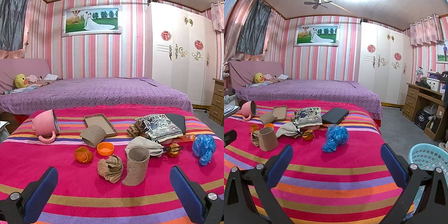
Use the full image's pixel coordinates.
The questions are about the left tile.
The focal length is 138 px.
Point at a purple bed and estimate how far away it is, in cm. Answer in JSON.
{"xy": [91, 92], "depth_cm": 115.9}
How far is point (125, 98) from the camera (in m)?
1.112
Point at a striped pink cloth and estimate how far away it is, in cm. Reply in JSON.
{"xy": [91, 201], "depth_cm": 19.6}
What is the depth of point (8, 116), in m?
1.137
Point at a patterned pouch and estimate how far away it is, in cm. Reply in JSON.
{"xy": [159, 126], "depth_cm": 35.1}
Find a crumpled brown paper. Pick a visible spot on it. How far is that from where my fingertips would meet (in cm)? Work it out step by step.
Where the fingertips would meet: pixel (112, 165), depth ≈ 13.1 cm
Crumpled brown paper: pixel (110, 168), depth ≈ 22.9 cm
Ahead = object depth - fingertip depth = 22.9 - 13.1 = 9.8 cm
Right of the fingertips ≈ -0.3 cm
Down from the fingertips ≈ 3.2 cm
Total distance = √(ahead² + right² + down²) = √(9.8² + (-0.3)² + 3.2²) = 10.3 cm
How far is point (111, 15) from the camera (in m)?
2.253
